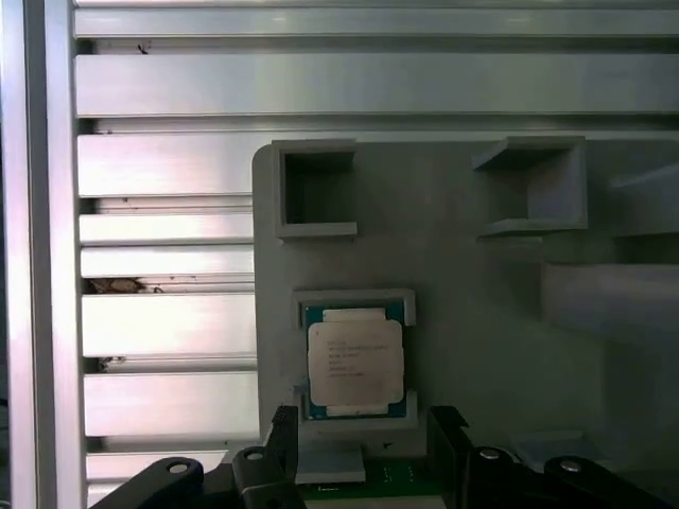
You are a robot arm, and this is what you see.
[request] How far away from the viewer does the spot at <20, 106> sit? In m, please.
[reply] 0.205
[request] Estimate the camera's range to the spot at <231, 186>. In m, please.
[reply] 0.210
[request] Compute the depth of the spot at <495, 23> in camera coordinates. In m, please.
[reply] 0.213
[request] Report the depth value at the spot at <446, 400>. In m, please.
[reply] 0.207
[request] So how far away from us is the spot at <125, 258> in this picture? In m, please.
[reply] 0.210
